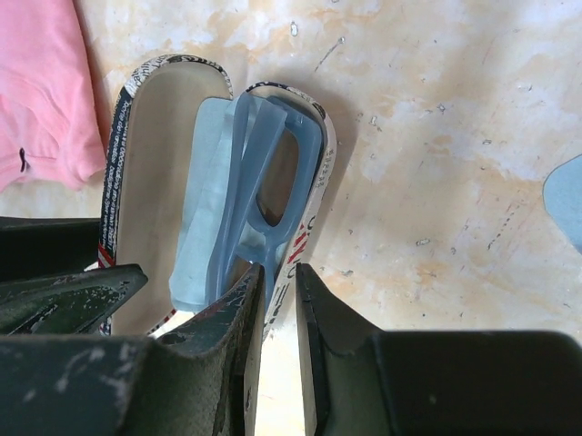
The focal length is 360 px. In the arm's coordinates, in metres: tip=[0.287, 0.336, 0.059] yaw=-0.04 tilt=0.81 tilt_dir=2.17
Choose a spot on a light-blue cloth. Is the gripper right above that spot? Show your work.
Light-blue cloth: pixel (562, 188)
Spot straight below the gripper: (329, 241)
Gap right in the picture ~ 0.094 m
Gap up in the picture ~ 0.037 m
Picture right, in the arm's axes = (cos(yaw), sin(yaw)) = (cos(-0.04), sin(-0.04)) = (0.999, -0.040)
Picture up, in the arm's axes = (-sin(yaw), cos(yaw)) = (0.040, 0.999)
Move = gap right * picture right + gap up * picture up = 0.094 * (0.999, -0.040) + 0.037 * (0.040, 0.999) = (0.095, 0.033) m
Goal = tip + move = (0.287, 0.336) + (0.095, 0.033) = (0.382, 0.369) m
Length of the move = sqrt(0.095**2 + 0.033**2) = 0.101 m
Lined up (within 0.02 m)? 0.101 >= 0.02, so no
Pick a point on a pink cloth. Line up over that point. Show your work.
Pink cloth: pixel (47, 108)
Spot straight below the gripper: (329, 241)
Gap right in the picture ~ -0.224 m
Gap up in the picture ~ 0.071 m
Picture right, in the arm's axes = (cos(yaw), sin(yaw)) = (cos(-0.04), sin(-0.04)) = (0.999, -0.040)
Picture up, in the arm's axes = (-sin(yaw), cos(yaw)) = (0.040, 0.999)
Move = gap right * picture right + gap up * picture up = -0.224 * (0.999, -0.040) + 0.071 * (0.040, 0.999) = (-0.221, 0.080) m
Goal = tip + move = (0.287, 0.336) + (-0.221, 0.080) = (0.066, 0.416) m
Length of the move = sqrt((-0.221)**2 + 0.080**2) = 0.235 m
Already lined up (within 0.02 m)? 0.235 >= 0.02, so no
